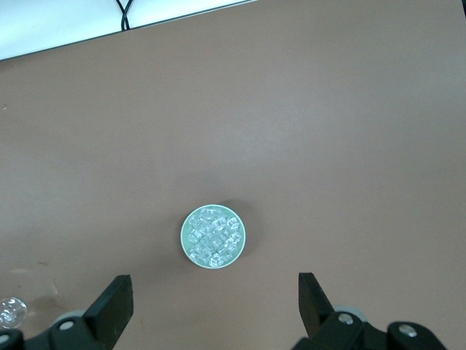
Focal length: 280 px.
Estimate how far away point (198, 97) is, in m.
0.624
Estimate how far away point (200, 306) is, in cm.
63.9
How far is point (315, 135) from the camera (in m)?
0.633
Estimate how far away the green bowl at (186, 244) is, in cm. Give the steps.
True size: about 13.4 cm
Opposite edges: (180, 236), (245, 236)
Apparent size = 245 - 180 = 65 px
Depth = focal length * true size / apparent size = 280 * 13.4 / 65 = 57.7 cm
